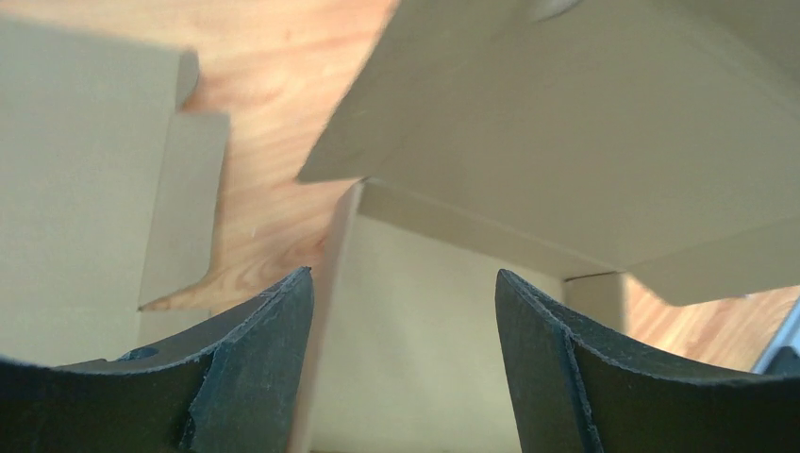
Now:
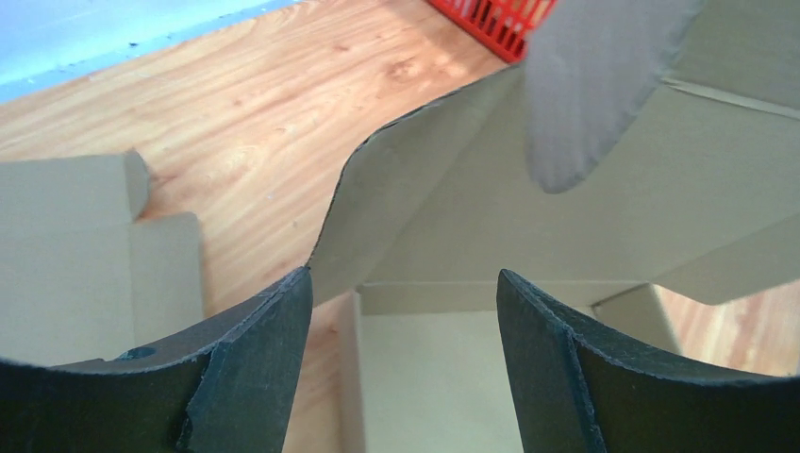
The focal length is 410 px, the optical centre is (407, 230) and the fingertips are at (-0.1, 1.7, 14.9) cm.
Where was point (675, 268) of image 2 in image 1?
[650, 259]
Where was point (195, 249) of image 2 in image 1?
[222, 147]
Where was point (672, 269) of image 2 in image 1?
[646, 260]
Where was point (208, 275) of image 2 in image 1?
[228, 170]
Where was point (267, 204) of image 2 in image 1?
[292, 127]
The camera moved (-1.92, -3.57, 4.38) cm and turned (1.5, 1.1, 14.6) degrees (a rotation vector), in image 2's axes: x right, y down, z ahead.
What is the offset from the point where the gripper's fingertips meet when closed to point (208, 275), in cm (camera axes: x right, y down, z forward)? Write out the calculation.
Same point in image 1: (228, 170)
Lens distortion: small
With the camera's turn undone = (228, 170) rotated by (-1.5, -1.1, -14.6) degrees = (211, 229)
Shift in y = 229 - 275 = -46 px
Pixels from centre = 229 - 230 = -1 px
Depth = (focal length * move down - pixels from centre * move ahead) / shift = (410 * (-3.57) - (-1) * 4.38) / (-46) = (-1463.7 - (-4.38)) / (-46) = -1459.32 / (-46) = 31.7 cm
Right of the camera = (x - centre x) * depth / focal length = (208 - 407) * 31.7 / 410 = -15.4 cm
Down from the camera = (y - centre y) * depth / focal length = (275 - 230) * 31.7 / 410 = 3.5 cm
From the fingertips = (right, down, depth) - fingertips = (-15.4, 3.5, 31.7) - (-0.1, 1.7, 14.9) = (-15.3, 1.8, 16.8) cm
If I closed now, would that point be between the fingertips? no
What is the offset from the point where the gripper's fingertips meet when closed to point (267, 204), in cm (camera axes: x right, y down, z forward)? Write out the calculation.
Same point in image 1: (292, 127)
Lens distortion: small
With the camera's turn undone = (292, 127) rotated by (-1.5, -1.1, -14.6) degrees = (263, 171)
Shift in y = 171 - 204 = -33 px
Pixels from centre = 171 - 230 = -59 px
Depth = (focal length * move down - pixels from centre * move ahead) / shift = (410 * (-3.57) - (-59) * 4.38) / (-33) = (-1463.7 - (-258.42)) / (-33) = -1205.28 / (-33) = 36.5 cm
Right of the camera = (x - centre x) * depth / focal length = (267 - 407) * 36.5 / 410 = -12.5 cm
Down from the camera = (y - centre y) * depth / focal length = (204 - 230) * 36.5 / 410 = -2.3 cm
From the fingertips = (right, down, depth) - fingertips = (-12.5, -2.3, 36.5) - (-0.1, 1.7, 14.9) = (-12.4, -4.0, 21.6) cm
If I closed now, would that point be between the fingertips? no
